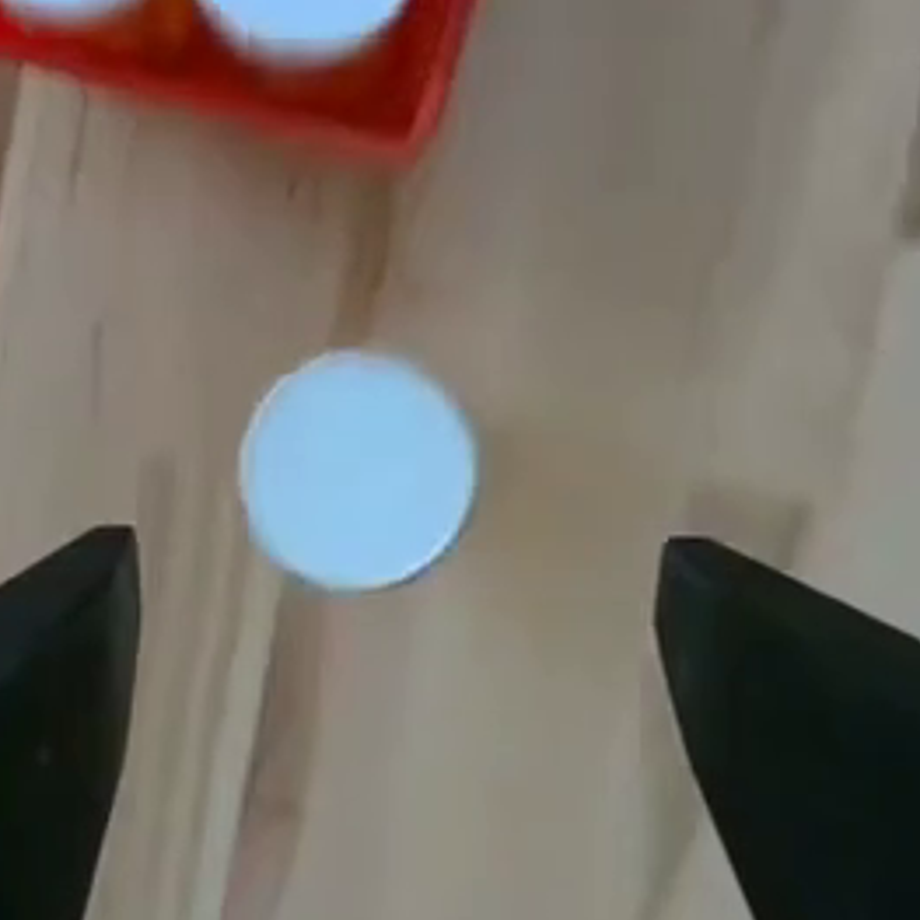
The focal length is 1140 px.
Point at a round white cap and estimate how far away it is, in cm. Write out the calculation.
Position in the image: (362, 442)
Endpoints: (358, 351), (358, 589)
Apparent size = 589 - 351 = 238 px
True size ≈ 4.5 cm
Distance = focal length × true size / apparent size = 1140 × 4.5 / 238 = 21.6 cm
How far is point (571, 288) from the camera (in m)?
0.28
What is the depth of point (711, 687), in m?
0.10
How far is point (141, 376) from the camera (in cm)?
28.4
